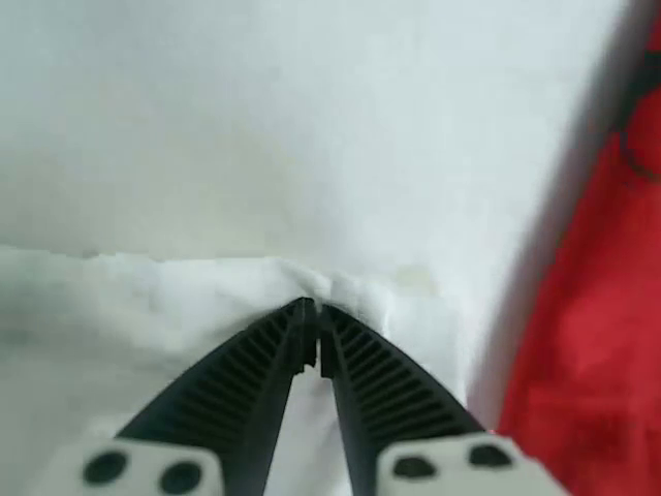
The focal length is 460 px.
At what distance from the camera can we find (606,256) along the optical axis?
0.329 feet

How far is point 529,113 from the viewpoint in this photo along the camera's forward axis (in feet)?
0.356

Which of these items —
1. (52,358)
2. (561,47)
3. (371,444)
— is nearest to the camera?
(371,444)

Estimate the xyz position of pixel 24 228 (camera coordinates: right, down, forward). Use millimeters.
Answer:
(-79, -5, 116)

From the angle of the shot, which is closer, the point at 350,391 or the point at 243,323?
the point at 350,391

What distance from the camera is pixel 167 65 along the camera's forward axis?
0.350 ft

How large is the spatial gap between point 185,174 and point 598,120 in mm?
98

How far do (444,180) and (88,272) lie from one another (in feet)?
0.302

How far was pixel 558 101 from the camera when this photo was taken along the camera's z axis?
0.353 ft

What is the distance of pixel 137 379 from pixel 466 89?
0.112m

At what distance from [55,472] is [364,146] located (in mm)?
86

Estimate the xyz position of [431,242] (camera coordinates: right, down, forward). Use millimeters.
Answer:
(23, -2, 116)

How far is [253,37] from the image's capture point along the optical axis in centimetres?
10.5

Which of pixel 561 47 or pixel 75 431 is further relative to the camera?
pixel 75 431

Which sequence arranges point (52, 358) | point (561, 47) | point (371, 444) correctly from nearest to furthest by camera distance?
point (371, 444), point (561, 47), point (52, 358)

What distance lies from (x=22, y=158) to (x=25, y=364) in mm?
55

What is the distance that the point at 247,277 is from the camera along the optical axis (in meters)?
0.119

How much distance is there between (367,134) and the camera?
110mm

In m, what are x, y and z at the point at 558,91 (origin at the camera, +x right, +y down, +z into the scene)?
(0.050, -0.036, 0.107)

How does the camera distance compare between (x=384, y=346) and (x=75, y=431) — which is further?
(x=75, y=431)

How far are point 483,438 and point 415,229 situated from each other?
5.2cm

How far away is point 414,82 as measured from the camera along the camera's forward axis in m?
0.107

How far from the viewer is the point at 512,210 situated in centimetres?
11.4
